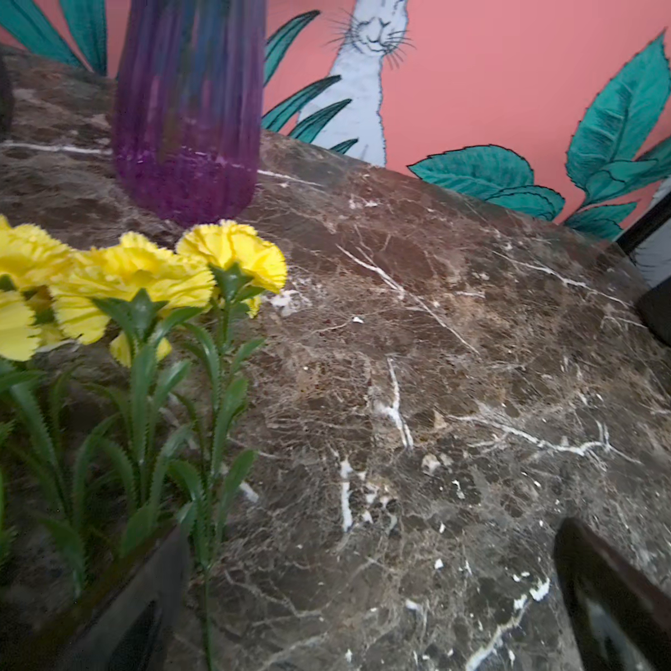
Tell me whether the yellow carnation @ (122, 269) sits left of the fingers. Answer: Yes.
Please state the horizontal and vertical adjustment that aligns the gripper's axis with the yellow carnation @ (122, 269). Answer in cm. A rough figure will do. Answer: Left 12 cm; up 3 cm.
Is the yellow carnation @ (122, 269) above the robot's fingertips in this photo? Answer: Yes.
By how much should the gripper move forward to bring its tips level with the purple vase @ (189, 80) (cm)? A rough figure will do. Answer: 21 cm.
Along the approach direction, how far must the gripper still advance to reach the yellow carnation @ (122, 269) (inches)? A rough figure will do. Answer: 5 in.
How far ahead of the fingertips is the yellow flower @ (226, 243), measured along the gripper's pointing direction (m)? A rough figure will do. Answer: 0.17 m.
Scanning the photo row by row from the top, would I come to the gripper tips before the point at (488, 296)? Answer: No.
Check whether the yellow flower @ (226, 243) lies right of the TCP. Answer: No.
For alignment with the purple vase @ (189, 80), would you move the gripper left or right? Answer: Left.
